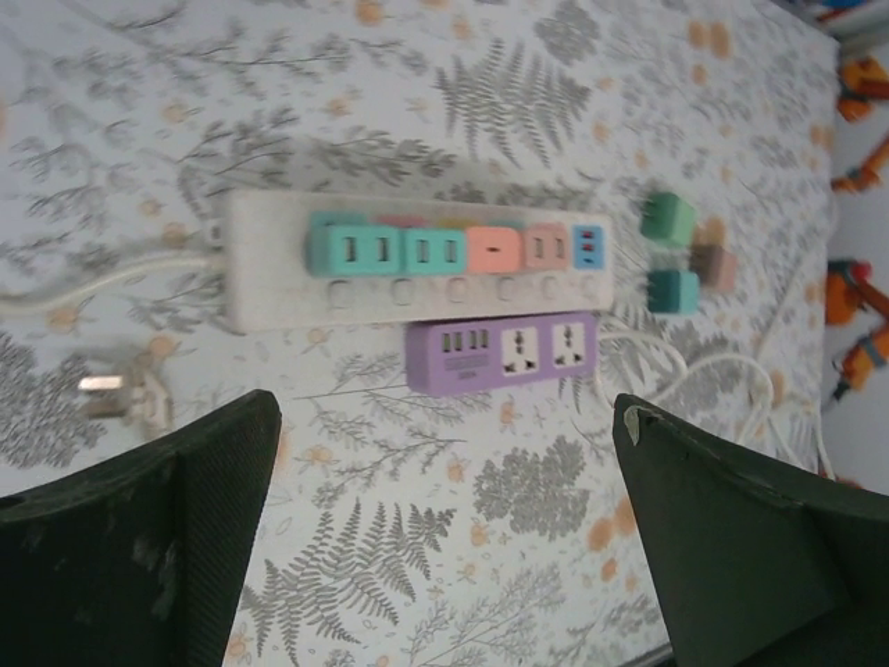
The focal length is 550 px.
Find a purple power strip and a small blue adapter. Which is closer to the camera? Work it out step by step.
Purple power strip: at (500, 352), depth ≈ 38.9 cm
Small blue adapter: at (588, 246), depth ≈ 43.2 cm
Comparison: 38.9 < 43.2
Answer: purple power strip
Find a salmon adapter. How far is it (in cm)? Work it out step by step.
Location: (493, 250)
Opposite edges: (494, 227), (494, 273)
Size in pixels = 273 - 227 = 46 px
True size ≈ 2.8 cm
Depth = focal length * true size / size in pixels = 550 * 2.8 / 46 = 33.5 cm
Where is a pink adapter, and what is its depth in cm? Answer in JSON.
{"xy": [546, 246], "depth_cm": 35.0}
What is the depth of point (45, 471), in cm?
27.5
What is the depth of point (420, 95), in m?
0.38
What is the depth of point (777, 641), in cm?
7.5
